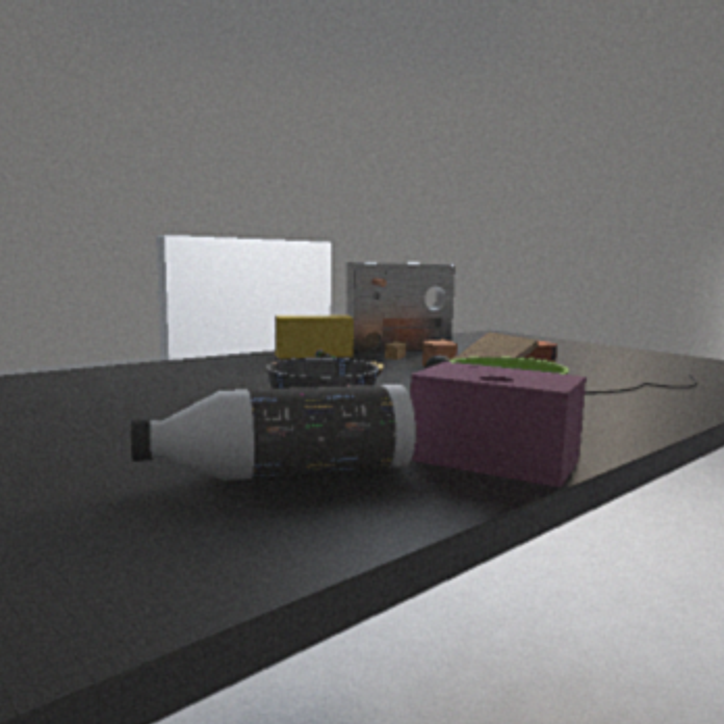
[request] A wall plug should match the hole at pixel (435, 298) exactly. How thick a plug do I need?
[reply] 4.2 cm
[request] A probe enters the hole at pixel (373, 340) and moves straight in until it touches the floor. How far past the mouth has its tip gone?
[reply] 0.8 cm
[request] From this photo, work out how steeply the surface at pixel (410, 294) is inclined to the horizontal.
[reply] 90 deg
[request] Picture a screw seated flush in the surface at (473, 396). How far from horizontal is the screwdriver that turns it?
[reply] 0 deg
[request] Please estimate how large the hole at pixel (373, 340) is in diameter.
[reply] 3.1 cm
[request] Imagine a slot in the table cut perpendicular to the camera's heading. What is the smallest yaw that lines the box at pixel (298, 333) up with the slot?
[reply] 15 deg
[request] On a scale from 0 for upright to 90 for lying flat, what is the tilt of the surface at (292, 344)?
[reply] 0 deg
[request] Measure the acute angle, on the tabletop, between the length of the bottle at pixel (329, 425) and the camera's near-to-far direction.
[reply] 74 deg
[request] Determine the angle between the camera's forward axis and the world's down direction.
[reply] 81 deg
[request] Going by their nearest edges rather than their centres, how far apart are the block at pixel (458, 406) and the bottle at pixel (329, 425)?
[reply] 1.1 cm
